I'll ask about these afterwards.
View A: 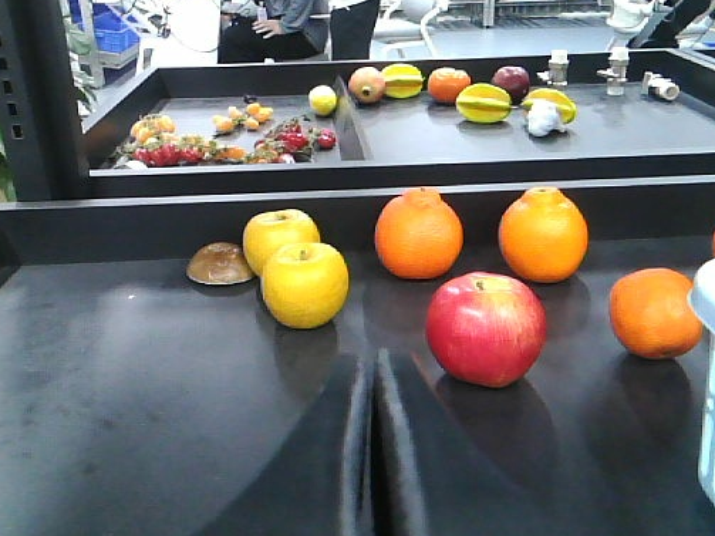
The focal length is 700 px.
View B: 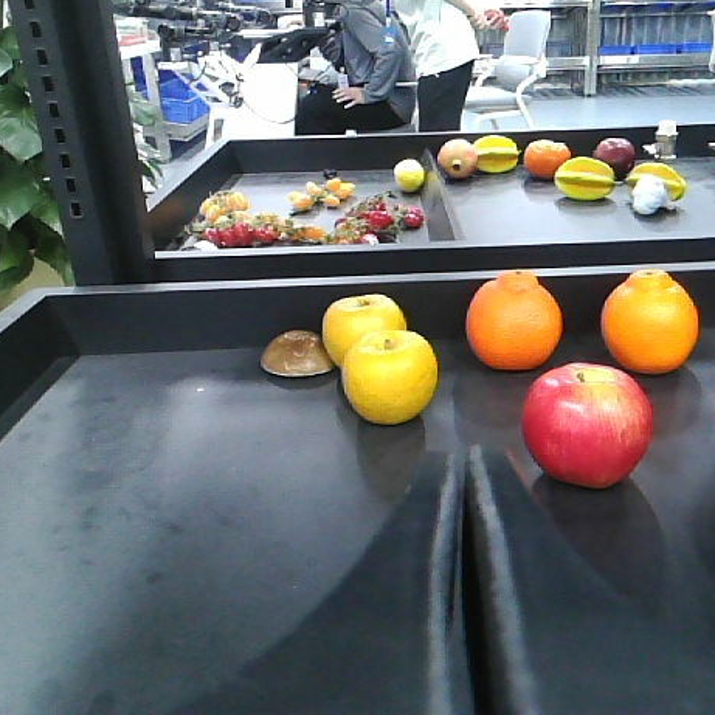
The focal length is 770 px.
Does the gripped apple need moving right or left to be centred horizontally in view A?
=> left
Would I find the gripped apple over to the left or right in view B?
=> right
